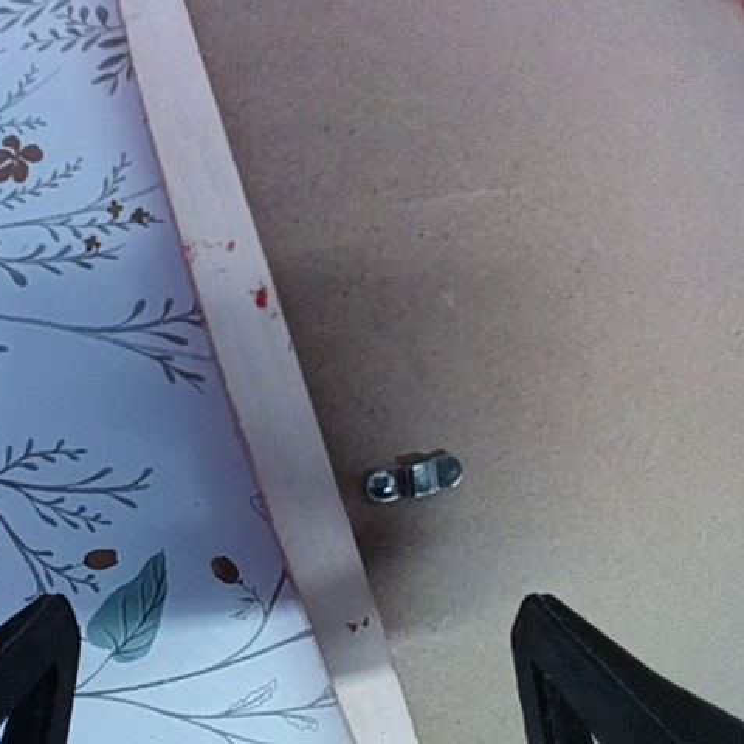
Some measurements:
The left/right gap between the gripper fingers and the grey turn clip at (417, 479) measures 0.030 metres to the right.
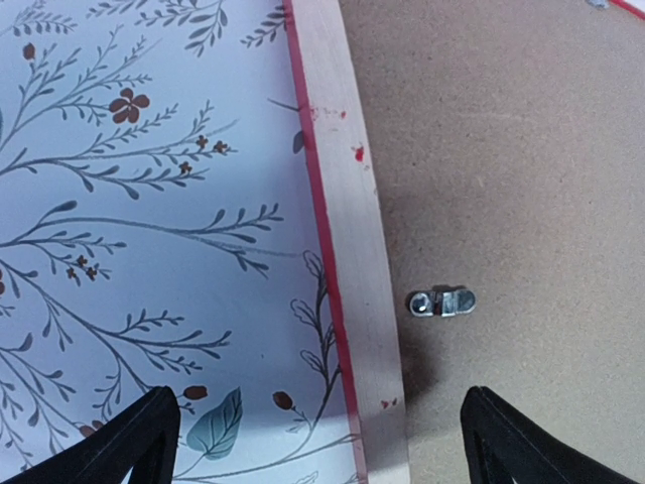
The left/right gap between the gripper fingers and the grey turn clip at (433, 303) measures 0.037 metres to the right.
